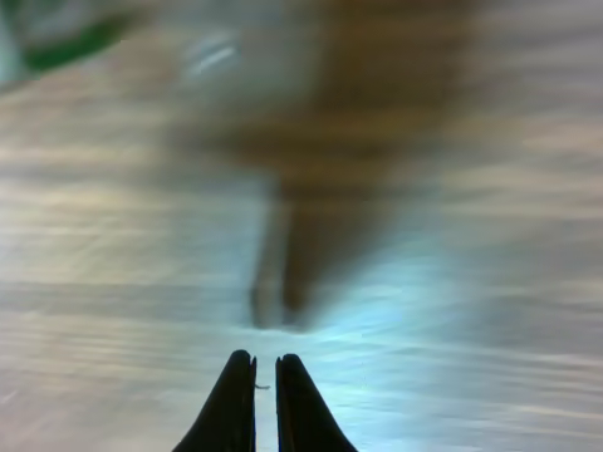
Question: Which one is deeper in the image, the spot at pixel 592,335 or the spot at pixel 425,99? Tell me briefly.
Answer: The farther one is the spot at pixel 592,335.

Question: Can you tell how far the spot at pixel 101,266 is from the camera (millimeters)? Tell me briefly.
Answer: Roughly 99 millimeters.

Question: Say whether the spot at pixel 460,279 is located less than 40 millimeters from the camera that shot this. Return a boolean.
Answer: false

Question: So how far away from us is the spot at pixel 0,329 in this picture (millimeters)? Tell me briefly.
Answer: It's 118 millimeters away.

